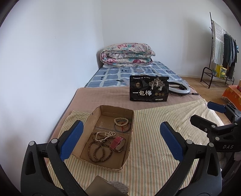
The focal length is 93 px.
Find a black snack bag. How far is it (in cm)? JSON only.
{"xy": [149, 89], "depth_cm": 51.8}
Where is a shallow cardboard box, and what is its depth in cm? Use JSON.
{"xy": [96, 114], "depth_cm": 40.7}
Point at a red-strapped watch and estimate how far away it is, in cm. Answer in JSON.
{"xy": [118, 142], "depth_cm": 26.7}
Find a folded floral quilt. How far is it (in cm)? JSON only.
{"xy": [126, 55], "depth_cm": 114.5}
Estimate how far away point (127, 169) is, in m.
0.232
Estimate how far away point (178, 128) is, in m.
0.343
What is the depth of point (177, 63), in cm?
161.1
